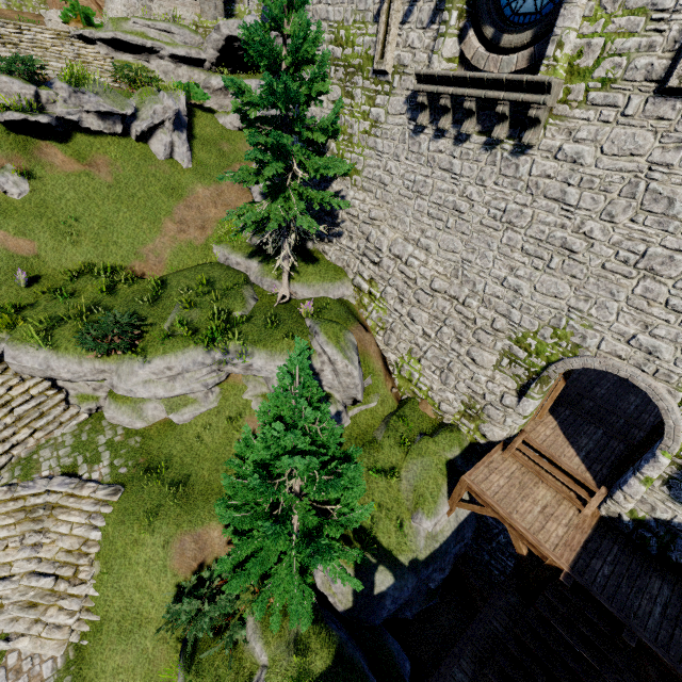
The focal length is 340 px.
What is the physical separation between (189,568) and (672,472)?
13106 mm

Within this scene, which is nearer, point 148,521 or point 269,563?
point 269,563

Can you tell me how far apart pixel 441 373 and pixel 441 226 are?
5.28 m

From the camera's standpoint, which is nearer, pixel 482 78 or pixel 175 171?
pixel 482 78

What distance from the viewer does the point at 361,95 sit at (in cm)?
1259

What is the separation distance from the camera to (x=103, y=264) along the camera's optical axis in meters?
14.2

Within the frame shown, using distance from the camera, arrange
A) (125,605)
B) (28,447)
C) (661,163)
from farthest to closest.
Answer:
1. (28,447)
2. (125,605)
3. (661,163)

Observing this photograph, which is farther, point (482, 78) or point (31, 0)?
point (31, 0)

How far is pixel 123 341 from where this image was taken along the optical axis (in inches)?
442

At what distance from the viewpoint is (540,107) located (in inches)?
318

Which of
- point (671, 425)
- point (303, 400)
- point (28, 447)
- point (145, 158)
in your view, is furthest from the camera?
point (145, 158)

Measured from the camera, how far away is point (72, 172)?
50.1ft

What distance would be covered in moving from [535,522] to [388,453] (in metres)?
4.72

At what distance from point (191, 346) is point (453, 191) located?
391 inches

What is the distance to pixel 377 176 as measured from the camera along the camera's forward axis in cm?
1316

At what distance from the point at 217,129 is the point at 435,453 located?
2183 cm

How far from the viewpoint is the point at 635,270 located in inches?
314

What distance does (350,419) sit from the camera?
42.5 feet

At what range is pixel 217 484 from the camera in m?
10.9

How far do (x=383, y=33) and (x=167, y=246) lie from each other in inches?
477

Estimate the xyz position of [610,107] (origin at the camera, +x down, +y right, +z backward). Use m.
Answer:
(-5.14, 5.91, -7.49)

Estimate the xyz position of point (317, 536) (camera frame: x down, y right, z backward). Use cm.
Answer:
(433, -53, -755)

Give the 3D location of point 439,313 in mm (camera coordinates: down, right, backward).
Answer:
(-985, 3573, -12359)
